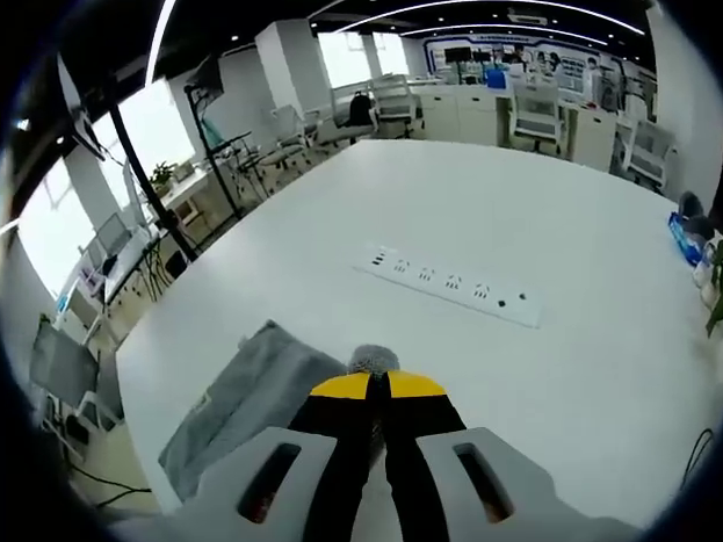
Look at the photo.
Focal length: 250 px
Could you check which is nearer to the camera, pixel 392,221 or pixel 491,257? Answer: Pixel 491,257
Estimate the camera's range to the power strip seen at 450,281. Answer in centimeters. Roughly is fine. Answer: 33 centimeters
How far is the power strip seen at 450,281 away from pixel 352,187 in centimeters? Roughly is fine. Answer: 40 centimeters
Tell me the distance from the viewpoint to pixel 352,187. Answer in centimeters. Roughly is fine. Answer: 61 centimeters
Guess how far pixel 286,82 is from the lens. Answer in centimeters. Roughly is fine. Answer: 309 centimeters
